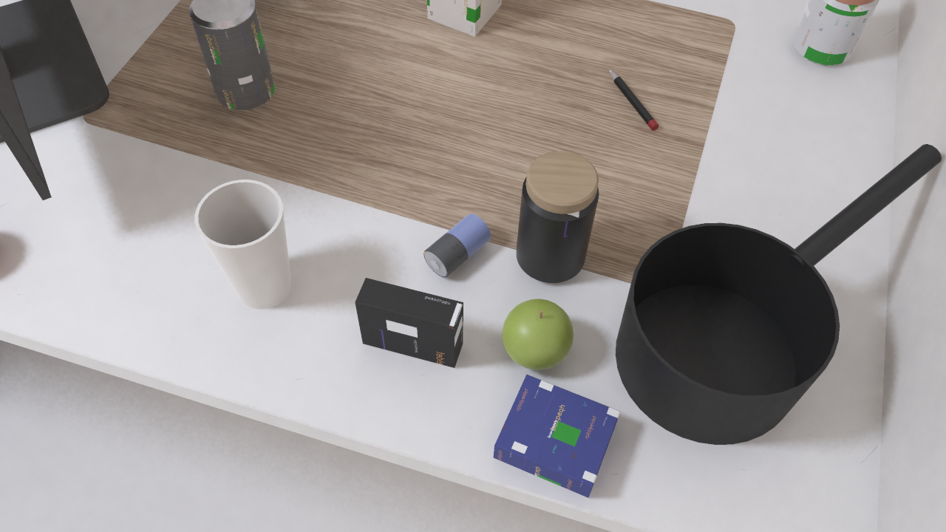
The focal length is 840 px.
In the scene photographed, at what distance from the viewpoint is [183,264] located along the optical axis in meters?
0.82

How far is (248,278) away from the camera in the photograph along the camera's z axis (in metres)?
0.74

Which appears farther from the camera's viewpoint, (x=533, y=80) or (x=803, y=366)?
(x=533, y=80)

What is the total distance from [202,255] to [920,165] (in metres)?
0.67

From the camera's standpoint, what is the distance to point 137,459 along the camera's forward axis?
148.0 cm

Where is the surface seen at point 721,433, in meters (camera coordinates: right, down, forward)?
(0.207, 0.139, 0.702)

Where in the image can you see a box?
(556,435)

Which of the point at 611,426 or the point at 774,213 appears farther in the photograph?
the point at 774,213

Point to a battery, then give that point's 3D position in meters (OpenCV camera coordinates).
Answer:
(457, 245), at (-0.015, -0.019, 0.800)

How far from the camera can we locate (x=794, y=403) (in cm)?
68.8

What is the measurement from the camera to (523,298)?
805 mm

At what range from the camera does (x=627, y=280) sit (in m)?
0.82

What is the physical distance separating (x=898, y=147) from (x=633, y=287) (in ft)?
1.35

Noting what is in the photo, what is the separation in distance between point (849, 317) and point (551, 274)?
0.936 ft

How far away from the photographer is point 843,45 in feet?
3.17

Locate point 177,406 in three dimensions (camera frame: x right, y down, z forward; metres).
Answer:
(-0.540, 0.257, 1.538)

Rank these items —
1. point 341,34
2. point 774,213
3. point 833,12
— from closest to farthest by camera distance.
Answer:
point 774,213 → point 833,12 → point 341,34

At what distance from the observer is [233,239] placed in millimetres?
776

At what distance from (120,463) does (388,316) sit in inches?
38.59
